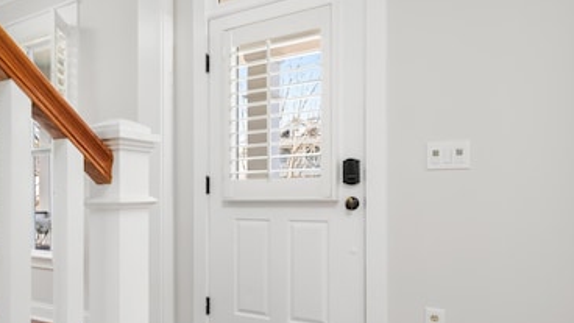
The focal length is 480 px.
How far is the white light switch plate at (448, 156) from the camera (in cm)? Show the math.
Opposite edges: (426, 155), (470, 154)
Actual size ≈ 19.4 cm
Size in the image = sqrt((470 - 426)^2 + (155 - 154)^2) = 44 px
Distance = focal length * actual size / size in the image = 480 * 19.4 / 44 = 211.6 cm
